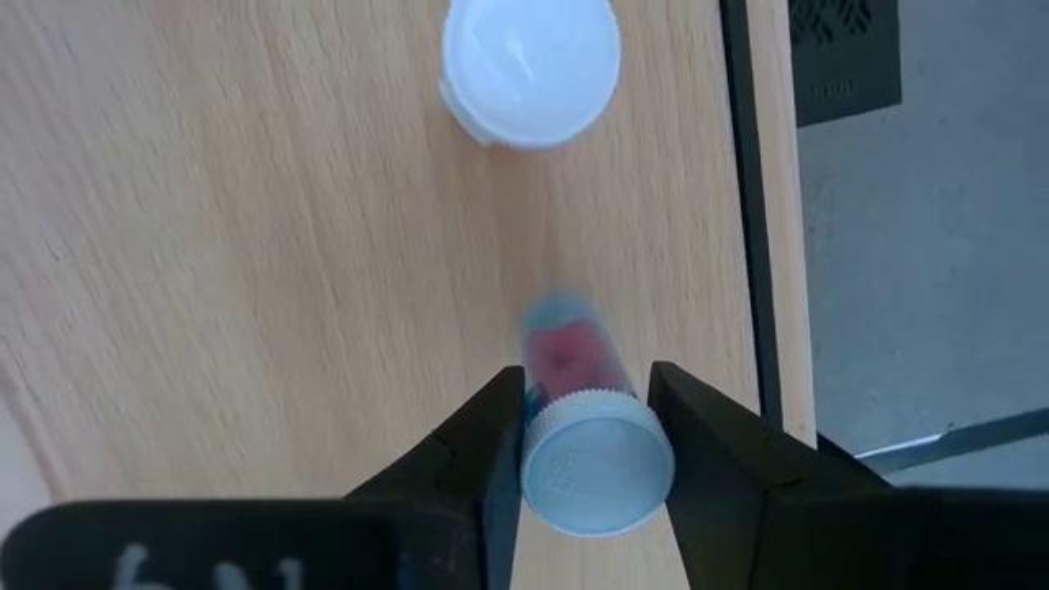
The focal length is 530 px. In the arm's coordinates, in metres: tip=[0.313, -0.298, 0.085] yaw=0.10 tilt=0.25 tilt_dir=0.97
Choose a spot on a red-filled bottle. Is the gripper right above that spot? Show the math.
Red-filled bottle: at (584, 430)
Spot straight below the gripper: (583, 385)
Gap right in the image ≈ -0.006 m
Gap up in the image ≈ 0.002 m
Image right, in the arm's axes = (cos(yaw), sin(yaw)) = (cos(0.10), sin(0.10)) = (0.995, 0.100)
Image up, in the arm's axes = (-sin(yaw), cos(yaw)) = (-0.100, 0.995)
Move = gap right × image right + gap up × image up = -0.006 × (0.995, 0.100) + 0.002 × (-0.100, 0.995) = (-0.006, 0.001) m
Goal = tip + move = (0.313, -0.298) + (-0.006, 0.001) = (0.307, -0.297) m
Length of the move = √((-0.006)² + 0.001²) = 0.006 m
Lined up (within 0.02 m)? 0.006 < 0.02, so yes
